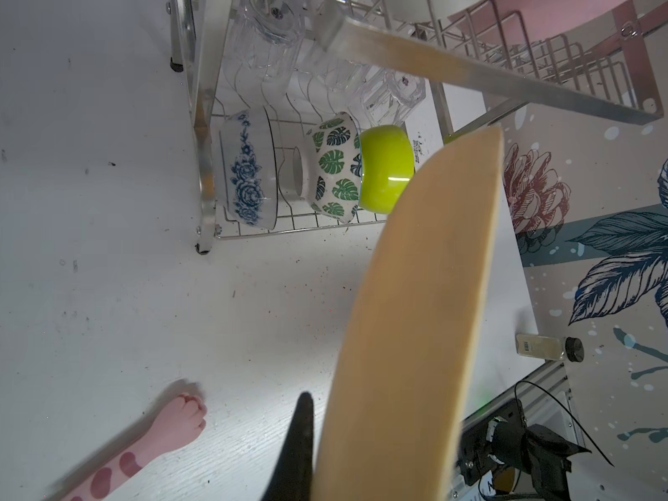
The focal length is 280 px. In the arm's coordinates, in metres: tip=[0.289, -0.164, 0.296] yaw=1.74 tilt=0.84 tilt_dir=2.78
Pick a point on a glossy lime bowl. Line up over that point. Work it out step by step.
Glossy lime bowl: at (389, 160)
Spot straight below the gripper: (211, 342)
Error right in the picture ≈ 0.159 m
Error up in the picture ≈ 0.193 m
Picture right, in the arm's axes = (cos(yaw), sin(yaw)) = (cos(1.74), sin(1.74)) = (-0.168, 0.986)
Picture up, in the arm's axes = (-sin(yaw), cos(yaw)) = (-0.986, -0.168)
Move = error right × picture right + error up × picture up = 0.159 × (-0.168, 0.986) + 0.193 × (-0.986, -0.168) = (-0.217, 0.124) m
Goal = tip + move = (0.289, -0.164) + (-0.217, 0.124) = (0.072, -0.040) m
Distance to move = √((-0.217)² + 0.124²) = 0.250 m
Already lined up (within 0.02 m)? 0.250 ≥ 0.02, so no
